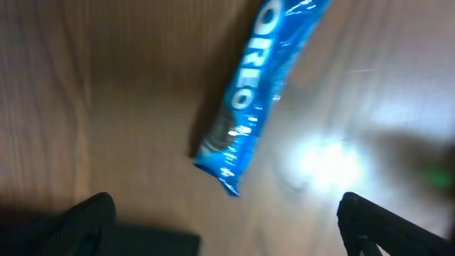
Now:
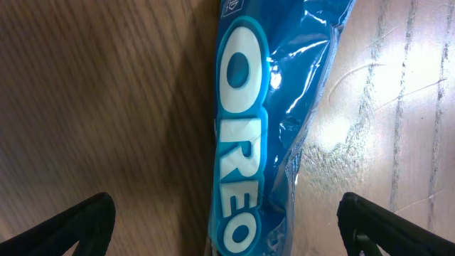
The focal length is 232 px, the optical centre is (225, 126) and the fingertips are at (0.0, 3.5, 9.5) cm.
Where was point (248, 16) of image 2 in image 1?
out of view
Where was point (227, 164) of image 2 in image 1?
[248, 58]
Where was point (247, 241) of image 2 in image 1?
[244, 103]
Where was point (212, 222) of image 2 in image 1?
[229, 90]
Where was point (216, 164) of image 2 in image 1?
[242, 58]
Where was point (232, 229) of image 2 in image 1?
[237, 96]
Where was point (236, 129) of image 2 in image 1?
[258, 42]
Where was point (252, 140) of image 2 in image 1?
[264, 49]
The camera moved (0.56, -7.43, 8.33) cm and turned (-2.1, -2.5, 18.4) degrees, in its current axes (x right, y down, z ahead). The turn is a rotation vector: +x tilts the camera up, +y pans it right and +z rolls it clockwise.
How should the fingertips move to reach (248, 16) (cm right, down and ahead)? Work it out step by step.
Match in image 1: out of view, so can't triangulate
Depth ≈ 7.7 cm
Right of the camera = (x - centre x) × depth / focal length = (248 - 225) × 7.7 / 232 = 0.8 cm
Down from the camera = (y - centre y) × depth / focal length = (16 - 126) × 7.7 / 232 = -3.7 cm
Offset = (right, down, depth) - fingertips = (0.8, -3.7, 7.7) - (0.0, 3.5, 9.5) = (0.8, -7.2, -1.8) cm
Between the fingers? no
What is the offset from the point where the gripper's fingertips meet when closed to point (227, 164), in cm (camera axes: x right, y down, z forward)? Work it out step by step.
Match in image 1: (248, 58)
Lens distortion: small
With the camera's turn undone = (248, 58) rotated by (2.1, 2.5, -18.4) degrees = (234, 43)
Parallax in y = 43 - 164 = -121 px
Pixels from centre = 43 - 126 = -83 px
Depth = (focal length × move down - pixels from centre × move ahead) / parallax = (232 × (-7.43) - (-83) × 8.33) / (-121) = (-1723.76 - (-691.39)) / (-121) = -1032.37 / (-121) = 8.5 cm
Right of the camera = (x - centre x) × depth / focal length = (227 - 225) × 8.5 / 232 = 0.1 cm
Down from the camera = (y - centre y) × depth / focal length = (164 - 126) × 8.5 / 232 = 1.4 cm
Offset = (right, down, depth) - fingertips = (0.1, 1.4, 8.5) - (0.0, 3.5, 9.5) = (0.1, -2.1, -1.0) cm
Between the fingers? no
